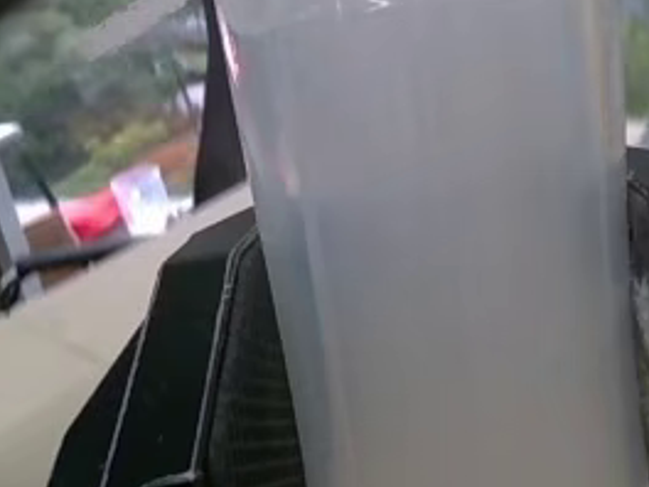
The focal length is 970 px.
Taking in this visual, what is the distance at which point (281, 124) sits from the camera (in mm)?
77

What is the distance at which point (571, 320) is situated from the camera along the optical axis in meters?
0.079

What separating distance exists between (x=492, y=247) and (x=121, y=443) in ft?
0.104

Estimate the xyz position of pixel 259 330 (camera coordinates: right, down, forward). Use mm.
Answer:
(-5, 7, 78)

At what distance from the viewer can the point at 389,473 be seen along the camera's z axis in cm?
8.2

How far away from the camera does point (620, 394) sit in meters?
0.082

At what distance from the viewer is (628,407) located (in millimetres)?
82

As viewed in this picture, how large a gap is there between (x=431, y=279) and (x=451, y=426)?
13 millimetres

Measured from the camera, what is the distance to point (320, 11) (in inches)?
2.89

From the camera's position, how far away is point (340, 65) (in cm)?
7.4

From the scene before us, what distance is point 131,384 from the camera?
0.069 meters

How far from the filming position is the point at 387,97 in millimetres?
73

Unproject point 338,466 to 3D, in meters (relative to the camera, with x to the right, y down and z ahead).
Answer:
(0.001, 0.019, 0.083)

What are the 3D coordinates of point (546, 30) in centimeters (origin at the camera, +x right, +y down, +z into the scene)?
(1.7, -1.6, 7.3)

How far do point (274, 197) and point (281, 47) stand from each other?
0.012m
